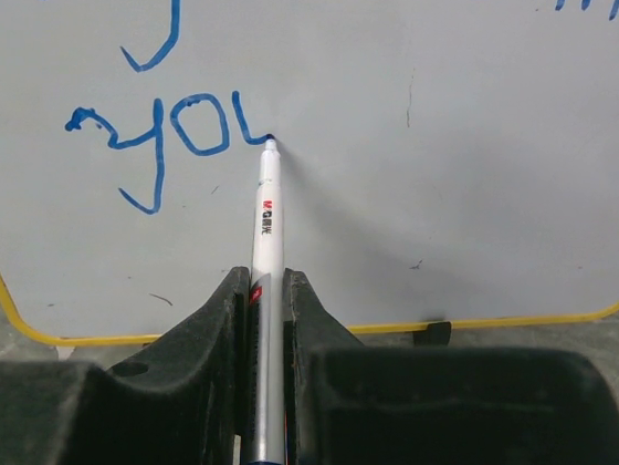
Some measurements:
<question>Give the depth of the point at (179,95) relative to the camera. Answer in centimeters. Number only.</question>
<answer>18.0</answer>
<question>What's the depth of the point at (40,351) in this frame, in centimeters? Number only.</question>
<answer>28.0</answer>
<question>does the camera sit more than 50 centimetres from the point at (127,347)</question>
<answer>No</answer>
<question>What's the distance to the point at (308,85) from the camera position, in centimeters? Number only.</question>
<answer>18.4</answer>
<question>How far does the point at (317,340) lie from the point of view of this shot, in centimeters? Number only.</question>
<answer>9.1</answer>
<question>I'm trying to tell which is farther from the camera, the point at (325,162) or the point at (11,337).</question>
<answer>point at (11,337)</answer>
<question>Distance between the point at (325,162) and the point at (127,347) please
Answer in centimeters. Number only.</question>
<answer>17.1</answer>
